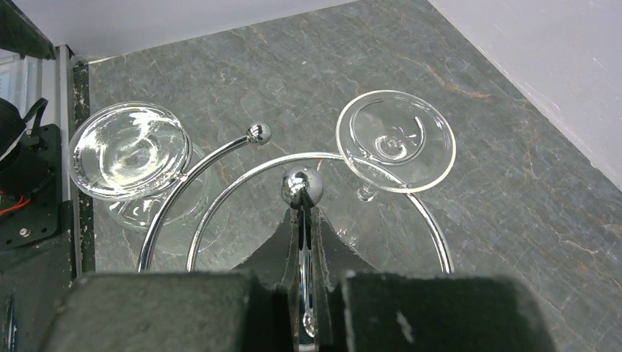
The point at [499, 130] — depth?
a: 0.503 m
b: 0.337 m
a: 0.503 m
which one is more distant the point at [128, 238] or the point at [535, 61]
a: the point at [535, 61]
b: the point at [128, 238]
a: the point at [535, 61]
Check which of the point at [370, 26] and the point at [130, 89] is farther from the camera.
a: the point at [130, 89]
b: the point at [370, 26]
b: the point at [370, 26]
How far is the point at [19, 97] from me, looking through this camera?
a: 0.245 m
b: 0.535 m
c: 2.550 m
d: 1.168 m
b: 0.535 m
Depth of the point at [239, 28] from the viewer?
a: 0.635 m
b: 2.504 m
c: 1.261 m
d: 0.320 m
a: 0.635 m
